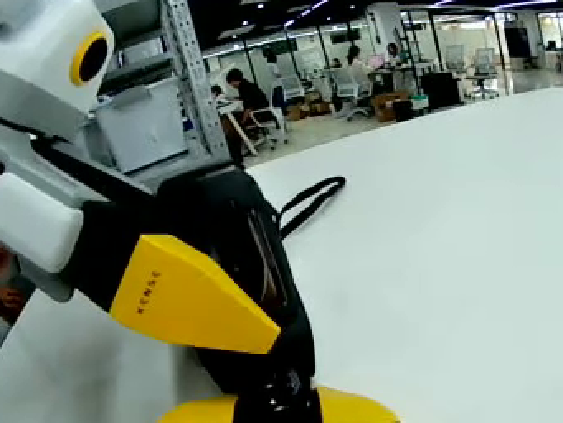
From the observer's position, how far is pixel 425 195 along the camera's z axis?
271 mm

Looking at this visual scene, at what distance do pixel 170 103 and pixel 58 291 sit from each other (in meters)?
1.083

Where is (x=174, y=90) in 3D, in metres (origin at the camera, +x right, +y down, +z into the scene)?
(-0.349, -0.399, 1.057)

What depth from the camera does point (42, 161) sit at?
0.098 meters

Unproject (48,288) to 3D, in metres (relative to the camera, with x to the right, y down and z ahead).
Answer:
(-0.077, 0.024, 0.095)

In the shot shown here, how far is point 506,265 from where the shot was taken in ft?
0.523

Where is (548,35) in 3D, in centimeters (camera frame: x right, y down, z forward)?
(465.7, -314.5, 418.3)

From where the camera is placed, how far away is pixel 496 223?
0.200 meters

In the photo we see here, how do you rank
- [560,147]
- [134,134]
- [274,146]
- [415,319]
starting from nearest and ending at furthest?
[415,319], [560,147], [134,134], [274,146]

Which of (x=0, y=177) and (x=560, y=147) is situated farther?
(x=560, y=147)

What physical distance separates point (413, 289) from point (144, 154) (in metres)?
1.096

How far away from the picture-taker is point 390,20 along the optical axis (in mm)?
4975

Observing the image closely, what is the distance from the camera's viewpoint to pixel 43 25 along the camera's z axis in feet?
0.338

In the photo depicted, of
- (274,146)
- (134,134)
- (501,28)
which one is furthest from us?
(501,28)

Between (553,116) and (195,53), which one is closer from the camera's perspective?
(553,116)

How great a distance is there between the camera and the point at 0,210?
75mm

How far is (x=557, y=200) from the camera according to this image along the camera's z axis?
0.659 feet

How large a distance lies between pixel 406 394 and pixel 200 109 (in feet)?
2.969

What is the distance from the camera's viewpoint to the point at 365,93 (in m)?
4.797

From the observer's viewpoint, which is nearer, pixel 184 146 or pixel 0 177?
pixel 0 177

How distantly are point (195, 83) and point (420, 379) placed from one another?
0.912m

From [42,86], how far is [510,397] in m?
0.212

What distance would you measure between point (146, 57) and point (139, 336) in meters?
2.120
